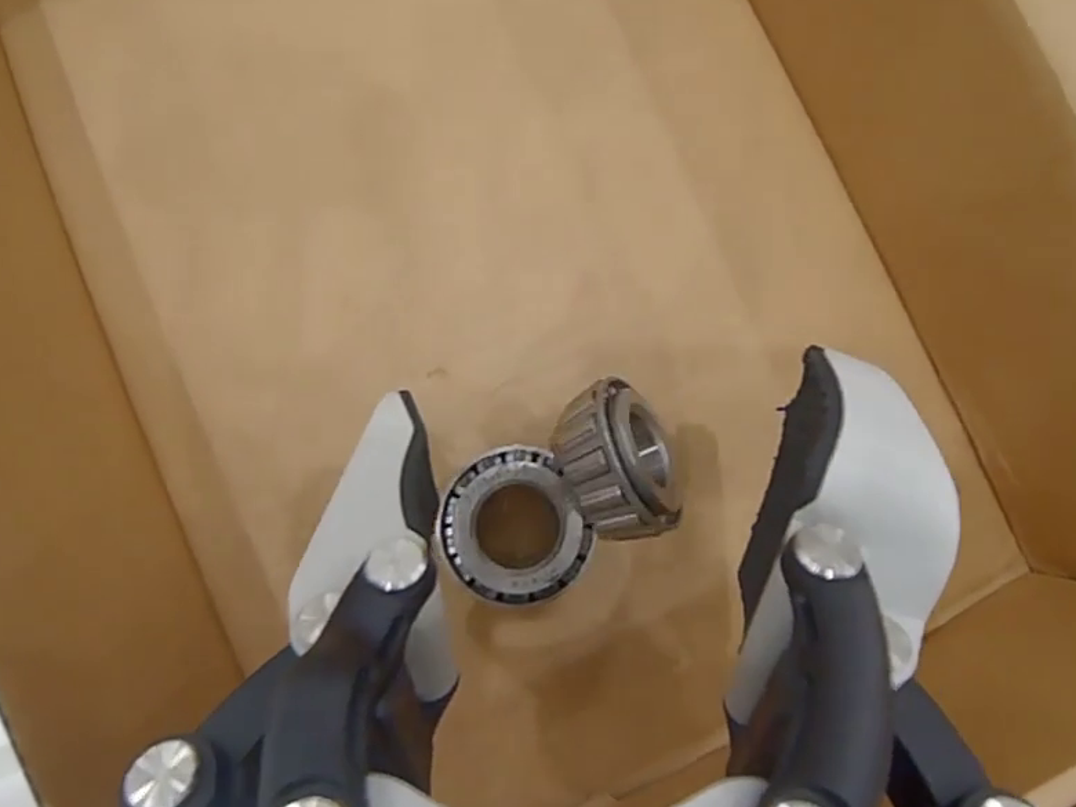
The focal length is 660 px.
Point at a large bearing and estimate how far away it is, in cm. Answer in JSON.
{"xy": [506, 582], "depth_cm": 15.3}
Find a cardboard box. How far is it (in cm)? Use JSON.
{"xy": [268, 72], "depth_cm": 17.6}
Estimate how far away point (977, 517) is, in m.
0.174
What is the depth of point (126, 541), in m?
0.141
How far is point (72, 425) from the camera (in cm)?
14.1
